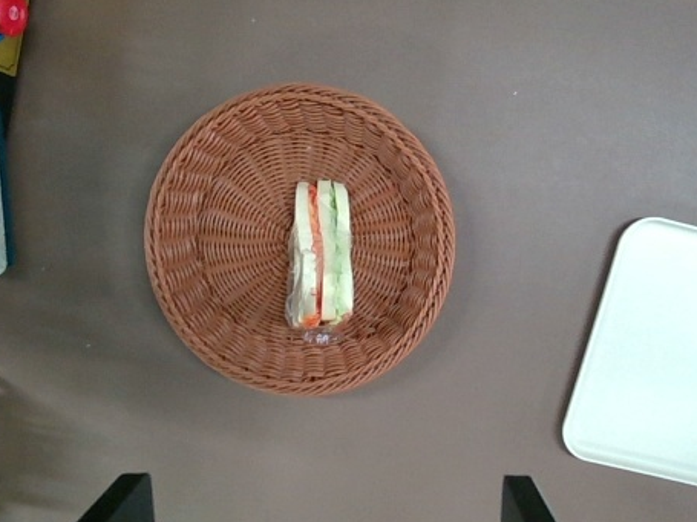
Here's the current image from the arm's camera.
measured depth of point [195, 499]: 660 mm
sensor-to-point [613, 91] distance: 584 mm
point [647, 334] range from camera: 601 mm
point [602, 398] distance to camera: 611 mm
depth reading for point [342, 164]: 597 mm
